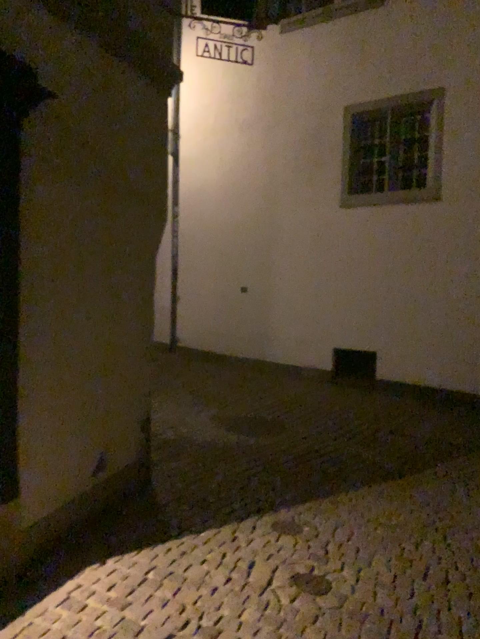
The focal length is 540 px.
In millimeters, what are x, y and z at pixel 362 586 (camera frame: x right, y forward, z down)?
(614, 2680, 1365)

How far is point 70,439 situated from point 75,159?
5.05ft

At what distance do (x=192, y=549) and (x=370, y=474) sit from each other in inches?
70.0

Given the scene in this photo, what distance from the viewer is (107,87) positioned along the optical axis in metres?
3.17

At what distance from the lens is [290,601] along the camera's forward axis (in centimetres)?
251

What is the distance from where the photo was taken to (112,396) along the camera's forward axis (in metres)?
3.41

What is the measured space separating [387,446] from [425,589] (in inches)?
83.5

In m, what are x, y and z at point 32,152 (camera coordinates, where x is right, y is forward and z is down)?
(-1.01, 2.64, -0.79)

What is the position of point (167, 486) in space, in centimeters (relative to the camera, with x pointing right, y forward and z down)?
(-49, 373, 121)

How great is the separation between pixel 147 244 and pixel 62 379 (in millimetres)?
1155

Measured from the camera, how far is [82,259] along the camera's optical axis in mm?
3033

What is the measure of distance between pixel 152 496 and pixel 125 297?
133cm

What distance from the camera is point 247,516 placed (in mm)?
3361

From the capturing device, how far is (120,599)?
2449mm

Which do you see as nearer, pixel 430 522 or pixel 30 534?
pixel 30 534

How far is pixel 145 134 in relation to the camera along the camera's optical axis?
3.56m

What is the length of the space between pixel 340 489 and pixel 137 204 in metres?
2.44

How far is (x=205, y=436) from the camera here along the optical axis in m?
4.76

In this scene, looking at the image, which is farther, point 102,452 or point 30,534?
point 102,452

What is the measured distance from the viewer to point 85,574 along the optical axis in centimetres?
262

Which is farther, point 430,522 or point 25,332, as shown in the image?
point 430,522
